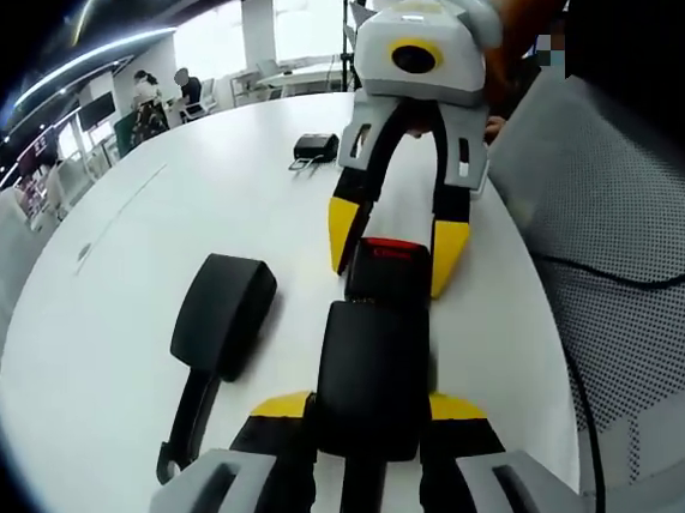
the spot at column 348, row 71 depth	154.1 centimetres.
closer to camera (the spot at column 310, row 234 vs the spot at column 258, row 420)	The spot at column 258, row 420.
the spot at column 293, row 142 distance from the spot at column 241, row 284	27.8 centimetres.
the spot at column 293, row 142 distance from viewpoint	34.3 centimetres.
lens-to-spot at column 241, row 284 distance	13.5 centimetres.
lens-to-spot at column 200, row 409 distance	10.9 centimetres.
